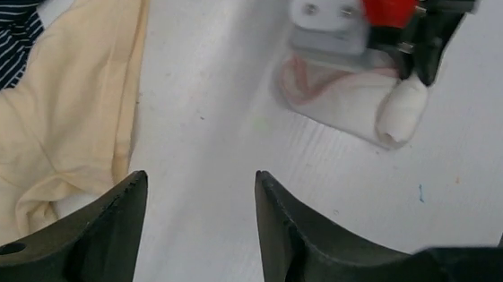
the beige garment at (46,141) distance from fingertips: 17.5 cm.
